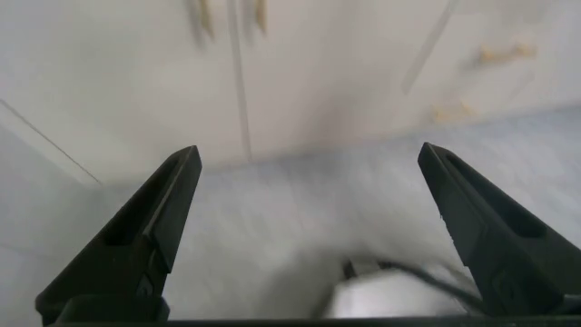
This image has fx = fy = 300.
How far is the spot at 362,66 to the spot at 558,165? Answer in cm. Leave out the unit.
100.9
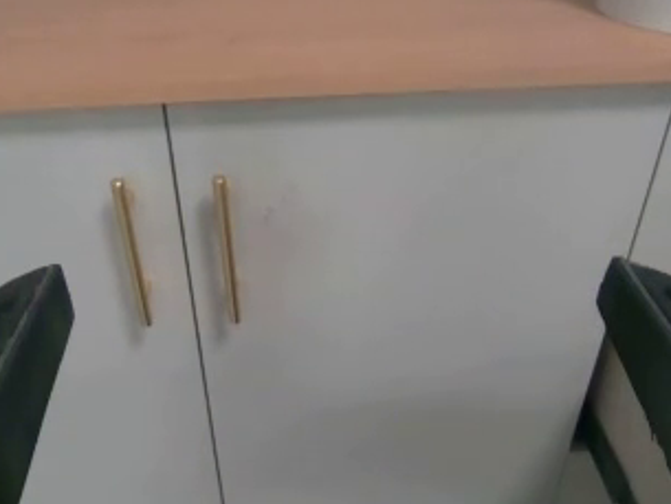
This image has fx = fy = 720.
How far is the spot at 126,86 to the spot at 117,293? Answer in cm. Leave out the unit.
20.5
